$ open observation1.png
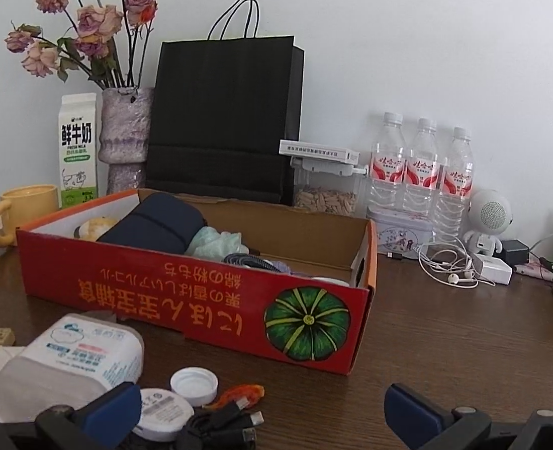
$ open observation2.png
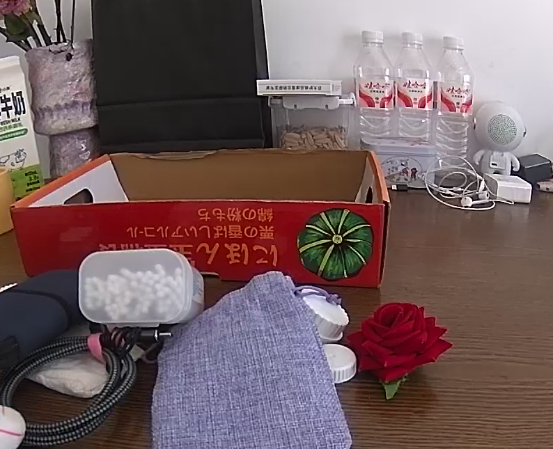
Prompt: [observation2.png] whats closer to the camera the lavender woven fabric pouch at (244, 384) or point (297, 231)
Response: lavender woven fabric pouch at (244, 384)

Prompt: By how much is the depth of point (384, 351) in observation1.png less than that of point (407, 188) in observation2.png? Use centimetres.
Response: 42.7

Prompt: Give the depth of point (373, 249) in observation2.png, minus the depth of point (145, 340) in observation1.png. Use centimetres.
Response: 13.3

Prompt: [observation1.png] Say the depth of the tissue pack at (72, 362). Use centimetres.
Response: 16.4

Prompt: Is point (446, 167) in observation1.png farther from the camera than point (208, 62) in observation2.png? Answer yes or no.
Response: No.

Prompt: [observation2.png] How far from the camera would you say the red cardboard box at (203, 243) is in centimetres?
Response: 41.7

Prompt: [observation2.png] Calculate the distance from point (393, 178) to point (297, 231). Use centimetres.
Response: 35.9

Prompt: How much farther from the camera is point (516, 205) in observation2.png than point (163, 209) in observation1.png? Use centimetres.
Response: 29.4

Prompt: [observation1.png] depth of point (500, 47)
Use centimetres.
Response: 56.4

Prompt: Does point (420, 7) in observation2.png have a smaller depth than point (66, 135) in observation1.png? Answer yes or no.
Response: No.

